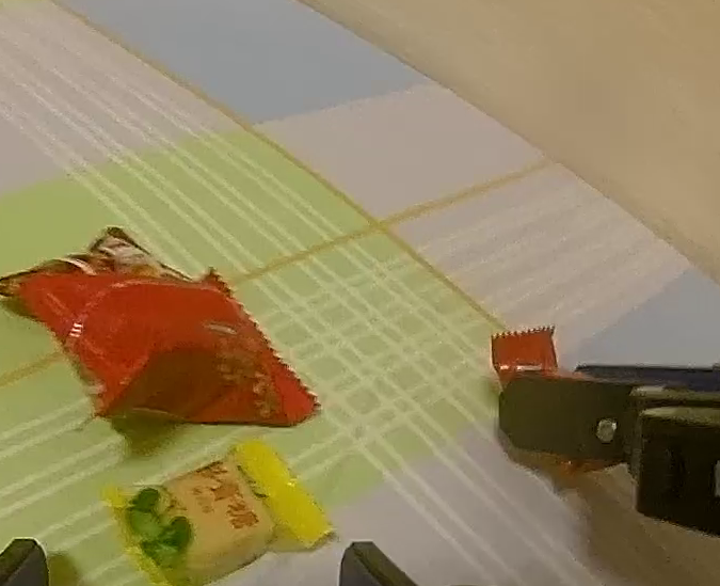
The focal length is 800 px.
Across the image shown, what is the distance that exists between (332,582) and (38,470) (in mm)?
75

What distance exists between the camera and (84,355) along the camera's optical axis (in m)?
0.173

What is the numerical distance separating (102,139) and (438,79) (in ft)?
0.595

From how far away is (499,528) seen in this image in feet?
0.657

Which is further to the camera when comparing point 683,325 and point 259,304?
point 683,325

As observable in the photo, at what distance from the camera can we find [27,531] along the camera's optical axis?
0.533ft

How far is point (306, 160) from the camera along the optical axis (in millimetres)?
302

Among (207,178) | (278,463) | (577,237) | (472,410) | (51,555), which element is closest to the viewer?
(51,555)

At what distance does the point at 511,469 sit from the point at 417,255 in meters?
0.087

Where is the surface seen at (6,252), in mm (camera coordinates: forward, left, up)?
(225, 106, 14)

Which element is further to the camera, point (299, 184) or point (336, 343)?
point (299, 184)

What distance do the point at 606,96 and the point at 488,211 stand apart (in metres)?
0.087

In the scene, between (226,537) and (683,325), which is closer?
(226,537)

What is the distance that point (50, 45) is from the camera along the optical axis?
0.327m

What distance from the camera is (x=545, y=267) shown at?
0.958 feet

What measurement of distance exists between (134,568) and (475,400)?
11.1 cm

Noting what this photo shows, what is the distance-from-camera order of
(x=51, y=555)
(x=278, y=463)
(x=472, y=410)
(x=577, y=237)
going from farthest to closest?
1. (x=577, y=237)
2. (x=472, y=410)
3. (x=278, y=463)
4. (x=51, y=555)

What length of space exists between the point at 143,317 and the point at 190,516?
4.7 centimetres

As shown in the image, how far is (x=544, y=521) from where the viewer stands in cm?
20.6

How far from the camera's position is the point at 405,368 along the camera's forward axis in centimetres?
23.3

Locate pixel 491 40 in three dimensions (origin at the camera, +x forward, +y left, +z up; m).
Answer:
(0.364, -0.065, 0.119)

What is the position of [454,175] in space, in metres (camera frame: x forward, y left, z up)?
(0.322, -0.039, 0.048)

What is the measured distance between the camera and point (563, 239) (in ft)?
1.014
